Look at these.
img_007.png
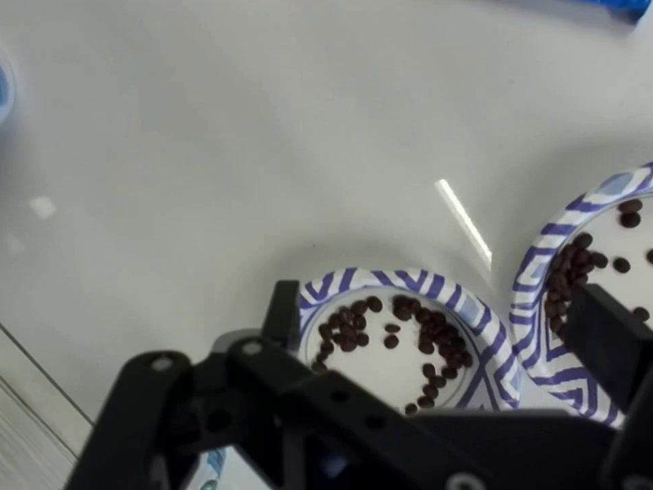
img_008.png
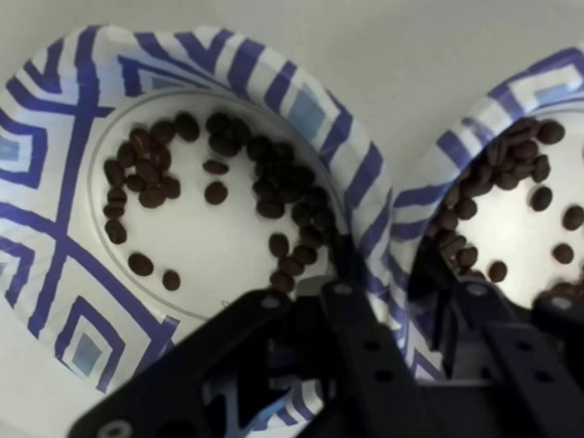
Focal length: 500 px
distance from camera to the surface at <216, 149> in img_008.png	18.3 cm
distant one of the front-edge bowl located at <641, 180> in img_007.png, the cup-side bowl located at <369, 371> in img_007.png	the cup-side bowl
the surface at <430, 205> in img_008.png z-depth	14.2 cm
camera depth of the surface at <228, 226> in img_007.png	29.9 cm
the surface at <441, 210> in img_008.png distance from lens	18.2 cm
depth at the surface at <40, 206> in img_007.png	31.6 cm
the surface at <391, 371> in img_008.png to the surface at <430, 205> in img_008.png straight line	6.4 cm
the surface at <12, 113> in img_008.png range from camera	16.3 cm
